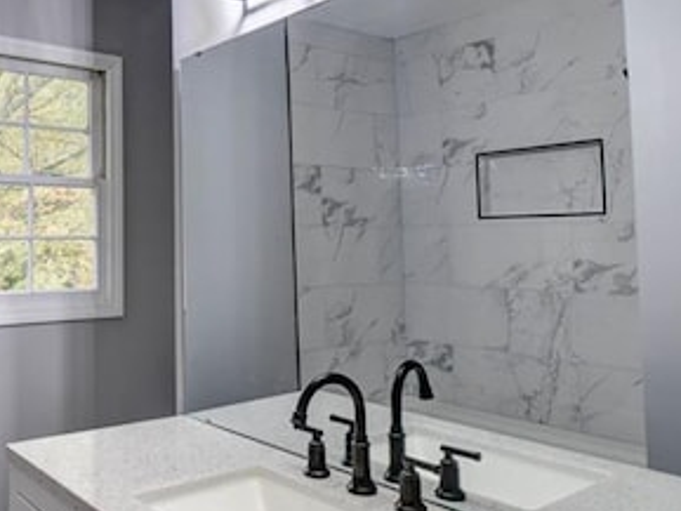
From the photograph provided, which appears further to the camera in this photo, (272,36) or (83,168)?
(83,168)

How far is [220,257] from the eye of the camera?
191cm

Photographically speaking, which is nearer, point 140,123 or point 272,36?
point 272,36

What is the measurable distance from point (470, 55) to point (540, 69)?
142 millimetres

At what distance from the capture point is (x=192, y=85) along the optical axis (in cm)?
196

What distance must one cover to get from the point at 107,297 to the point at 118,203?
0.42 meters

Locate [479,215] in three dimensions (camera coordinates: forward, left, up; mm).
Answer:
(1337, -237, 77)

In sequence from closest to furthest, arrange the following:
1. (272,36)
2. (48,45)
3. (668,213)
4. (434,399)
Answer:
(668,213), (434,399), (272,36), (48,45)

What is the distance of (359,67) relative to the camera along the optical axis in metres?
1.51

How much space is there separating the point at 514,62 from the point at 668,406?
1.96 feet

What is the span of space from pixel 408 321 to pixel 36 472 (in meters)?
0.85

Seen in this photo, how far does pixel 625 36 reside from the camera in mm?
1151

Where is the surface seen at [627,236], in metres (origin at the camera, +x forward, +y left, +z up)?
(1.17, -0.42, 0.03)

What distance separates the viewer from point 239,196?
6.05 feet

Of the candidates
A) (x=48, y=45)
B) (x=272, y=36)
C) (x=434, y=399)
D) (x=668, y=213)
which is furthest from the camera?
(x=48, y=45)

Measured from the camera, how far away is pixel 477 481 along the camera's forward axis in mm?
1349

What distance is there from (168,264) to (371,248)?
1740 millimetres

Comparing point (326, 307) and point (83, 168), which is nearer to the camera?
point (326, 307)

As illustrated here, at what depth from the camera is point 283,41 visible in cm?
167

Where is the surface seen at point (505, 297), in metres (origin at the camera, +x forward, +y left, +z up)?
(1.31, -0.27, -0.07)

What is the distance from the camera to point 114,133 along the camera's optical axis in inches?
111

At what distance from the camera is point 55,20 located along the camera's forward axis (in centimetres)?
265

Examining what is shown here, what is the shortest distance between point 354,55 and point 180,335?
1.00 metres
